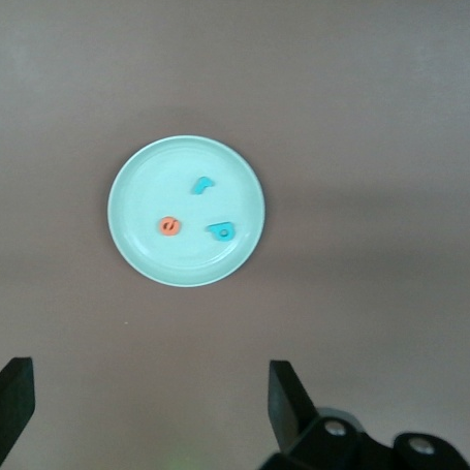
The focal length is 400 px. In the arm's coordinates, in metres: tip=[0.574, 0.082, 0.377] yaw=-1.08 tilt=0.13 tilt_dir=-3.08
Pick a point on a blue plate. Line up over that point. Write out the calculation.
Blue plate: pixel (186, 196)
Where the gripper would land: (185, 201)
Offset right in the picture ≈ 0.001 m
Offset up in the picture ≈ 0.006 m
Picture right, in the arm's axes = (cos(yaw), sin(yaw)) = (cos(-1.08), sin(-1.08)) = (0.471, -0.882)
Picture up, in the arm's axes = (-sin(yaw), cos(yaw)) = (0.882, 0.471)
Move = offset right × picture right + offset up × picture up = 0.001 × (0.471, -0.882) + 0.006 × (0.882, 0.471) = (0.006, 0.002) m
New position = tip + move = (0.574, 0.082) + (0.006, 0.002) = (0.580, 0.084) m
Distance to move = √(0.006² + 0.002²) = 0.006 m
Lined up before moving (within 0.02 m)? 0.006 < 0.02, so yes
